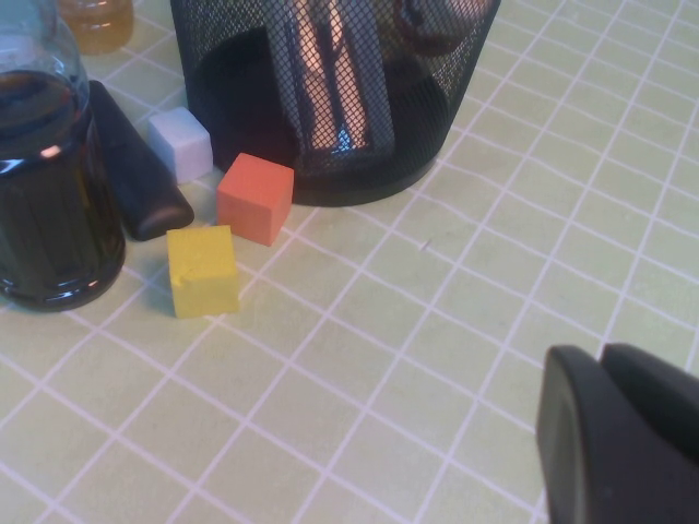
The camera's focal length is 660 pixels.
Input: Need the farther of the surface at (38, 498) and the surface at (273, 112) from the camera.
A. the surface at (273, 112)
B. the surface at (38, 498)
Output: A
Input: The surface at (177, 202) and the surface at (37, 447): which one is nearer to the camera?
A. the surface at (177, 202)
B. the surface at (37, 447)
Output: B
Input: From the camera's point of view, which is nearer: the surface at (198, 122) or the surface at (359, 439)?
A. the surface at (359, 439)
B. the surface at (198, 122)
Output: A
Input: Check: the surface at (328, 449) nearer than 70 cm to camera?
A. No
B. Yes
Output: B
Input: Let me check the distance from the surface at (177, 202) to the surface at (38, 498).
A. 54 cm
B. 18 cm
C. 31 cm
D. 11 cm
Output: B
